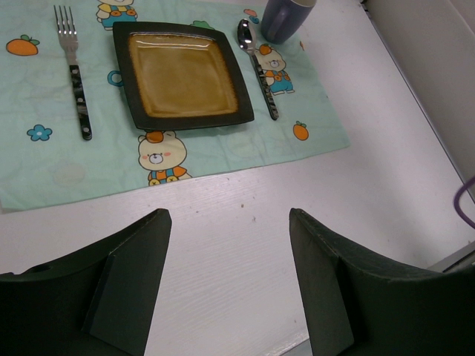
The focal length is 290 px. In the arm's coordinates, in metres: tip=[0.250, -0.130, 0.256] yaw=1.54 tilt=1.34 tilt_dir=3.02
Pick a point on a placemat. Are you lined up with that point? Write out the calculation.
Placemat: at (52, 167)
Going straight down, the gripper lands at: (163, 273)
Offset right in the picture ≈ -0.150 m
Offset up in the picture ≈ 0.119 m
Picture right, in the arm's axes = (cos(yaw), sin(yaw)) = (cos(1.54), sin(1.54)) = (0.031, 1.000)
Picture up, in the arm's axes = (-sin(yaw), cos(yaw)) = (-1.000, 0.031)
Move = offset right · picture right + offset up · picture up = -0.150 · (0.031, 1.000) + 0.119 · (-1.000, 0.031) = (-0.124, -0.146) m
Goal = tip + move = (0.250, -0.130) + (-0.124, -0.146) = (0.126, -0.276) m
Length of the move = √((-0.124)² + (-0.146)²) = 0.192 m
Lined up (within 0.02 m)? 0.192 ≥ 0.02, so no
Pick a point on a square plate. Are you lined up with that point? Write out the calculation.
Square plate: at (183, 81)
Going straight down, the gripper lands at: (163, 273)
Offset right in the picture ≈ -0.001 m
Offset up in the picture ≈ 0.300 m
Picture right, in the arm's axes = (cos(yaw), sin(yaw)) = (cos(1.54), sin(1.54)) = (0.031, 1.000)
Picture up, in the arm's axes = (-sin(yaw), cos(yaw)) = (-1.000, 0.031)
Move = offset right · picture right + offset up · picture up = -0.001 · (0.031, 1.000) + 0.300 · (-1.000, 0.031) = (-0.300, 0.008) m
Goal = tip + move = (0.250, -0.130) + (-0.300, 0.008) = (-0.050, -0.122) m
Length of the move = √((-0.300)² + 0.008²) = 0.300 m
Lined up (within 0.02 m)? 0.300 ≥ 0.02, so no
